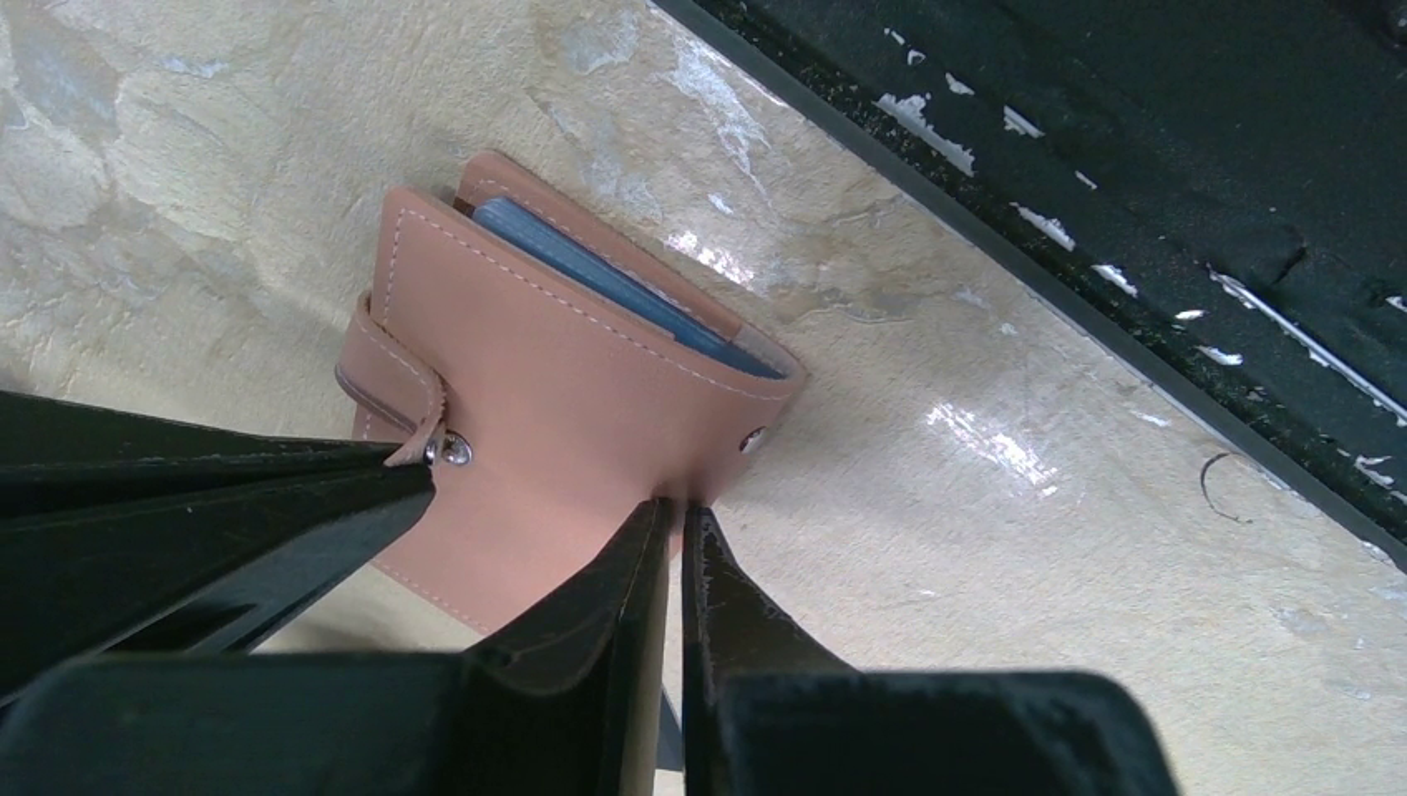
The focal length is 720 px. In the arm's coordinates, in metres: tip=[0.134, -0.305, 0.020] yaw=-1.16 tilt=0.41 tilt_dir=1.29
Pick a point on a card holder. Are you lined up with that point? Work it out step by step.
Card holder: pixel (603, 415)
Spot straight below the gripper: (697, 482)
Error right in the image ≈ -0.014 m
Error up in the image ≈ 0.026 m
Image right, in the arm's axes = (cos(yaw), sin(yaw)) = (cos(-1.16), sin(-1.16)) = (0.399, -0.917)
Image up, in the arm's axes = (-sin(yaw), cos(yaw)) = (0.917, 0.399)
Move = error right * image right + error up * image up = -0.014 * (0.399, -0.917) + 0.026 * (0.917, 0.399) = (0.018, 0.023) m
New position = tip + move = (0.134, -0.305) + (0.018, 0.023) = (0.152, -0.282) m
Distance to move = sqrt(0.018^2 + 0.023^2) = 0.029 m
Lined up (within 0.02 m)? 0.029 >= 0.02, so no
